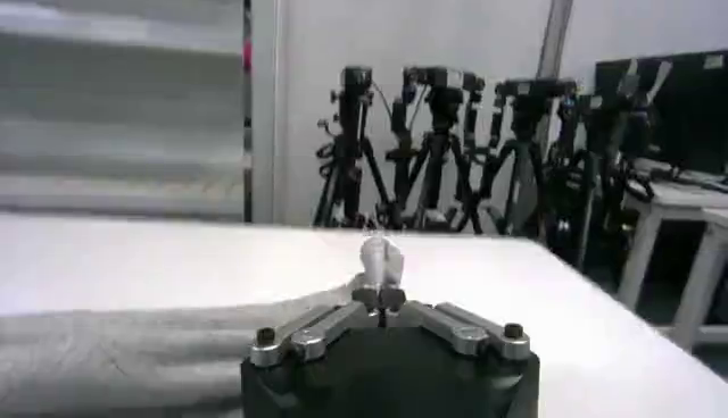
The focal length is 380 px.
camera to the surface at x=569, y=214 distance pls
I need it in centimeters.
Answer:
Around 121.6 centimeters
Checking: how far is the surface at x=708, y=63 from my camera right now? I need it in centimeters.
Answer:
Around 110.1 centimeters
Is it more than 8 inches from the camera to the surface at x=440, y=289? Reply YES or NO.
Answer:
YES
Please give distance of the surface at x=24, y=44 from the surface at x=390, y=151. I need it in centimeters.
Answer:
Around 110.1 centimeters
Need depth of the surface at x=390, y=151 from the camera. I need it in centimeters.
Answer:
Around 103.3 centimeters
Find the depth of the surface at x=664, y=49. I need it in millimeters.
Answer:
Around 1592 millimeters
